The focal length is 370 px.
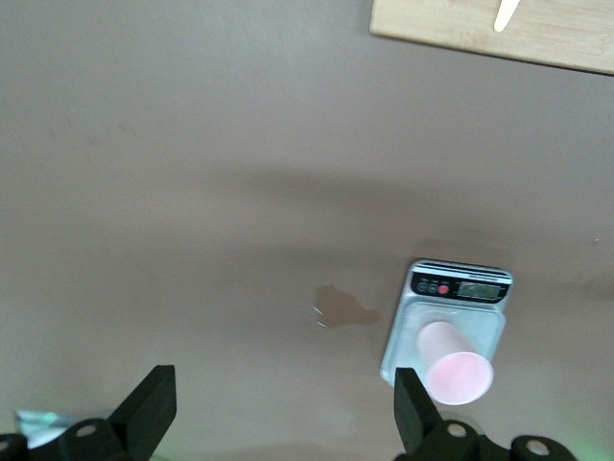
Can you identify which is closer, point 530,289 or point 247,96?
point 247,96

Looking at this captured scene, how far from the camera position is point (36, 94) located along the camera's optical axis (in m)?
0.42

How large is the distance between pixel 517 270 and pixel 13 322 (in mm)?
722

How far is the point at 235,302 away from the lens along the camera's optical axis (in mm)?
528

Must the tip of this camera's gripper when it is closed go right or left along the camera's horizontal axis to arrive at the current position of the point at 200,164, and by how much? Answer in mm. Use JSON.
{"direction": "left", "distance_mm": 125}

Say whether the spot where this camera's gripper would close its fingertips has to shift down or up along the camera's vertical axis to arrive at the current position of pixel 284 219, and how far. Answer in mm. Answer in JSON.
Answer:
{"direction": "up", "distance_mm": 82}

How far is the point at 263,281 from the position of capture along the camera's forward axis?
51.8 cm

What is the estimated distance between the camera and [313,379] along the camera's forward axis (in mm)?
583

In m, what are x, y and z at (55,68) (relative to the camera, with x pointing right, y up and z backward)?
(-0.284, 0.185, -0.411)

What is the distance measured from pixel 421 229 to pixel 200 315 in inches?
13.06

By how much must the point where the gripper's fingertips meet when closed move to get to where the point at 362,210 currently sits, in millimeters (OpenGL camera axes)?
(78, 93, -320)

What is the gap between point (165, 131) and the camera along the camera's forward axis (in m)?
0.44

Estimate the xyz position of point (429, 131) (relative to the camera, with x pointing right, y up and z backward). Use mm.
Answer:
(145, 125, -449)

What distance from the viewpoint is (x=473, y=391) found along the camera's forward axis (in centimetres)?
43.8

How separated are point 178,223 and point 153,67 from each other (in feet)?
0.61

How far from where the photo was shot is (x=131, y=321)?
0.53 m

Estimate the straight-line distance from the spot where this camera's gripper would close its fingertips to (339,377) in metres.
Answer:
0.45

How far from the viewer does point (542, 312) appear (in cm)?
54.9

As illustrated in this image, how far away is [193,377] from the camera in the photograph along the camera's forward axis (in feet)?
1.88

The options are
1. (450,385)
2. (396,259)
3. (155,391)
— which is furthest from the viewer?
(396,259)

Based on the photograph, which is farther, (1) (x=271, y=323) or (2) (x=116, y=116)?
(1) (x=271, y=323)

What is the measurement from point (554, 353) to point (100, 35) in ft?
2.47

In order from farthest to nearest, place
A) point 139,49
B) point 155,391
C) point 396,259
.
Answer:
1. point 396,259
2. point 139,49
3. point 155,391

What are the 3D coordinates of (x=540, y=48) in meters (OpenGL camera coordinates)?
(0.260, 0.210, -0.415)

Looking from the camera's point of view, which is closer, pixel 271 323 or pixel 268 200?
pixel 268 200

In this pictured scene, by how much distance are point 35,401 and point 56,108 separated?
46.0 cm

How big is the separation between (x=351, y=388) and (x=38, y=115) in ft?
1.86
